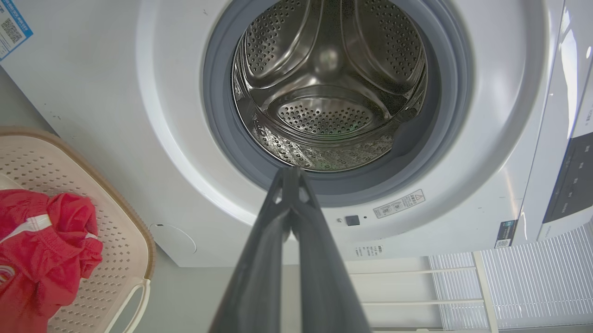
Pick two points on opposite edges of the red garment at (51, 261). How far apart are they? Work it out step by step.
True size: about 16.3 cm
Edge pixels: (51, 198), (51, 317)
Size in the image = 317 - 198 = 119 px
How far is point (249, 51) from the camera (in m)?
0.632
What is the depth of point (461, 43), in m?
0.239
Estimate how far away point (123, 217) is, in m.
0.365
